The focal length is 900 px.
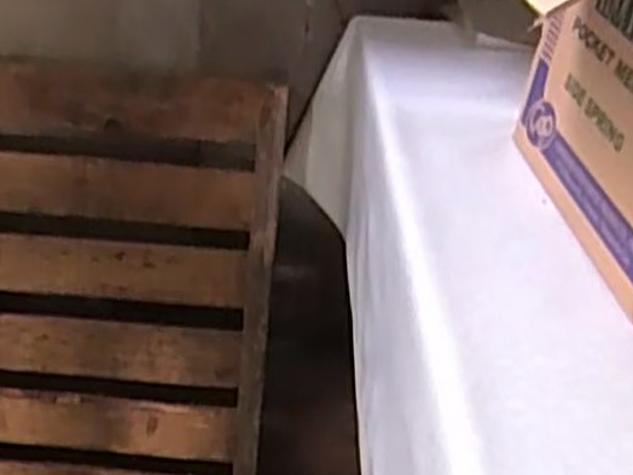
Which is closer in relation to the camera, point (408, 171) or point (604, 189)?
point (604, 189)

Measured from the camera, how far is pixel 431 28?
1.15 m

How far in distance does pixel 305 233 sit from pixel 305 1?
0.36m

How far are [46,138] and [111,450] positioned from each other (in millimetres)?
495

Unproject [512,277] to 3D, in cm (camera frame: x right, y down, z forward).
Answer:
(14.1, 2.9, 66.8)

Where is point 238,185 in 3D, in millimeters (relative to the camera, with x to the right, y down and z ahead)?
(-112, -74, 1273)

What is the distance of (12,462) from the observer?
1362mm

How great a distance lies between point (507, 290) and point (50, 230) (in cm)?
82.2

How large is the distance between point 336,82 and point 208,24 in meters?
0.23

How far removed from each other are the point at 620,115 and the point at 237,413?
0.85 meters

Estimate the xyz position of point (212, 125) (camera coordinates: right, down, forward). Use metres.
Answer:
(-0.147, -0.157, 1.251)

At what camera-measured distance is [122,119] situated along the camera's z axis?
1.24m

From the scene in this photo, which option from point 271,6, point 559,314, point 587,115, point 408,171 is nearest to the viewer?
point 559,314

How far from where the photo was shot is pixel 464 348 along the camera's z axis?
611 mm

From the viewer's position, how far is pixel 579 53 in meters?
0.74

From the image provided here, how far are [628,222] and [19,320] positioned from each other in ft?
3.13

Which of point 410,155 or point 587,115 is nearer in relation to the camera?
point 587,115

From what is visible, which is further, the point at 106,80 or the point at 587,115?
the point at 106,80

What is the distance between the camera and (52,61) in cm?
126.1

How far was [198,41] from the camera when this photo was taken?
126.5cm

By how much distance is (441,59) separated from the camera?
1075 millimetres

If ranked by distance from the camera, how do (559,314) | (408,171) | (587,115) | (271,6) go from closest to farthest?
1. (559,314)
2. (587,115)
3. (408,171)
4. (271,6)

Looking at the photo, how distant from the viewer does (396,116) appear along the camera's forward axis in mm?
917
